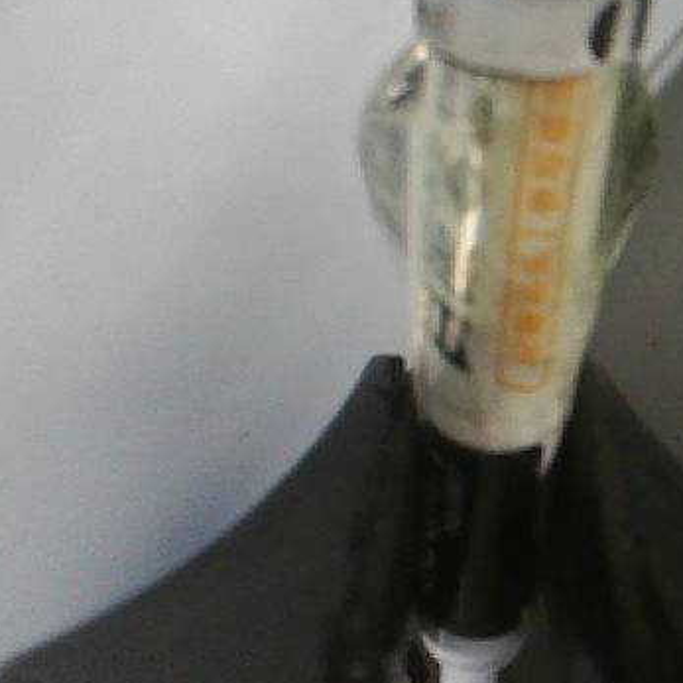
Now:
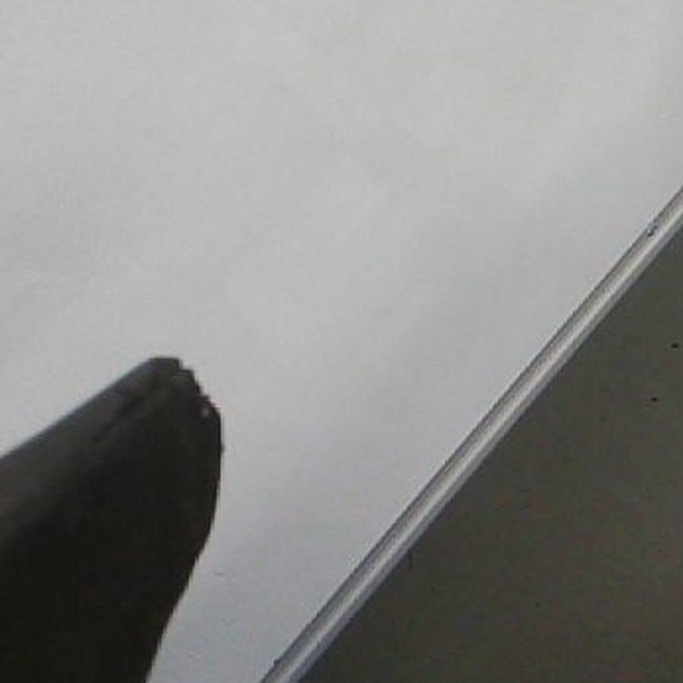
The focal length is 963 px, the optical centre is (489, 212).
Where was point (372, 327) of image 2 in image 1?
hidden
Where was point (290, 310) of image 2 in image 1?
[299, 141]
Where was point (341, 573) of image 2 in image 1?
hidden
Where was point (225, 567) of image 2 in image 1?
[258, 426]
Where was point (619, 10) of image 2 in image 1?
out of view
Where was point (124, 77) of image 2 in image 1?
out of view
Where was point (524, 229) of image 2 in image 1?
out of view
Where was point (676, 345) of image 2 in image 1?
hidden
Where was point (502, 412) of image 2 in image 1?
hidden
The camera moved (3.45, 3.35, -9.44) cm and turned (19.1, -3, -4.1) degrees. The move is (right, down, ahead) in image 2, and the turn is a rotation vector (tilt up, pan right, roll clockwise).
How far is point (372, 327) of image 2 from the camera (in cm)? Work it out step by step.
Match in image 1: hidden, so can't triangulate
Estimated depth ≈ 40.5 cm
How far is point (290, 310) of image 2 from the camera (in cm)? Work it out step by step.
Match in image 1: (299, 141)
Lens distortion: small
Without the rotation = (299, 141) rotated by (-19.1, 3, 4.1) degrees = (340, 455)
Shift in y = 455 − 310 = 145 px
Pixels from centre = 455 − 212 = 243 px
Depth = (focal length × move down − pixels from centre × move ahead) ÷ shift = (963 × 3.35 − 243 × (-9.44)) ÷ 145 = (3226.05 − (-2293.92)) ÷ 145 = 5519.97 ÷ 145 = 38.1 cm
